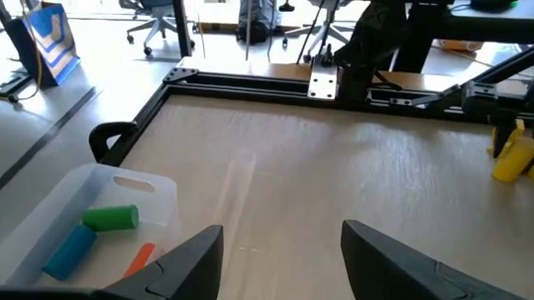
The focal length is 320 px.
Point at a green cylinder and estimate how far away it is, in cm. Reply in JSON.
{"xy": [108, 218], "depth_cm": 38.7}
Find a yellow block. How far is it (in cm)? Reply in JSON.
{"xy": [513, 159], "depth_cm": 43.8}
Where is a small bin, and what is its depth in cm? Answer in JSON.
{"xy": [97, 186], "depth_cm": 39.6}
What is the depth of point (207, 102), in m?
0.627
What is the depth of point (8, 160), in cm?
185.9
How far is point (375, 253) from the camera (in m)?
0.081
